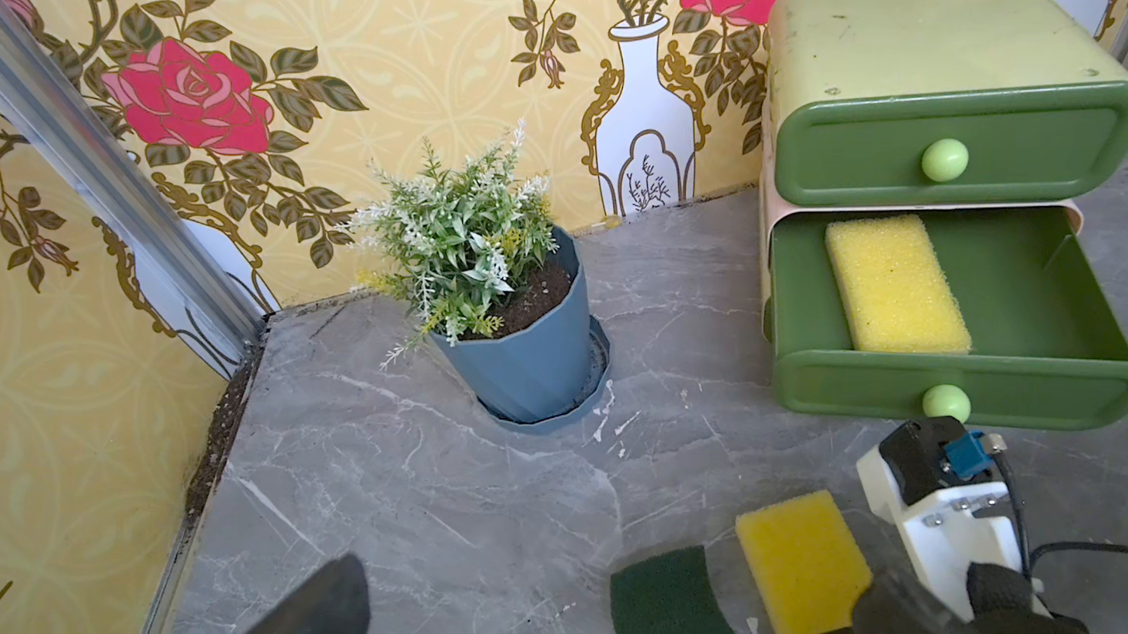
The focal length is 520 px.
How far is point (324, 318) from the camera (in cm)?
60.7
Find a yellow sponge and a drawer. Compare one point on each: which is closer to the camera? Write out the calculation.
Yellow sponge: pixel (898, 298), depth ~ 31.0 cm
Drawer: pixel (1046, 141), depth ~ 28.2 cm
Depths: 28.2 < 31.0
Answer: drawer
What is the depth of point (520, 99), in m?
0.56
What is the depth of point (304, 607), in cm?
7.9
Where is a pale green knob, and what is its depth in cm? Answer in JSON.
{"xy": [944, 160], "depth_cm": 28.9}
